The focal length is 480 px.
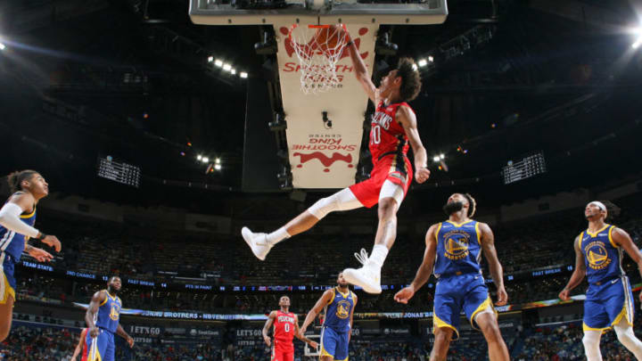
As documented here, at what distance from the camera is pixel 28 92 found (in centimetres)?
1792

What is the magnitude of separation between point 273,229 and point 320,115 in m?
23.0

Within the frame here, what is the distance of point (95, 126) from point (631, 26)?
22.6 metres

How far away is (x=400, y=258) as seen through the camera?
29.3m

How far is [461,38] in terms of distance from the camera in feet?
50.1

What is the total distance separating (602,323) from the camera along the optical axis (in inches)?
232

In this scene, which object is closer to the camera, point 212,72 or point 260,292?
point 212,72

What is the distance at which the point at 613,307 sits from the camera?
5.80 meters

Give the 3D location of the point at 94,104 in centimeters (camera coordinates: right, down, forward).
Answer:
(-1044, -349, 2217)

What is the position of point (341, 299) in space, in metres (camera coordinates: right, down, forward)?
(0.39, 2.28, 9.26)

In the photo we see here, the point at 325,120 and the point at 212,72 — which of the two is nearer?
the point at 325,120

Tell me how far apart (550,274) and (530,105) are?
8.53m

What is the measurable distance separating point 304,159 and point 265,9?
5.38 meters

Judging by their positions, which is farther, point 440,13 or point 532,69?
point 532,69

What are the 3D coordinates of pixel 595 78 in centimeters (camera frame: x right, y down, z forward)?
(1022, -379, 1795)

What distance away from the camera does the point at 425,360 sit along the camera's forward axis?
2430 centimetres

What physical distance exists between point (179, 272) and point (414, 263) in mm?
13892

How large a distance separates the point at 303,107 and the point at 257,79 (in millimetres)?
1096

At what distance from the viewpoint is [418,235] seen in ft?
102

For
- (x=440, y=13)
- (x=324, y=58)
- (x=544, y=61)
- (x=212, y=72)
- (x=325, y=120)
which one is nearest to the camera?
(x=440, y=13)

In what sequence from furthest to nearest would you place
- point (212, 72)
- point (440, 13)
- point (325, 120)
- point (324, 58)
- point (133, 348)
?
point (133, 348)
point (212, 72)
point (325, 120)
point (324, 58)
point (440, 13)

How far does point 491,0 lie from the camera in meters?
13.4

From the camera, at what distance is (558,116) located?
74.5ft
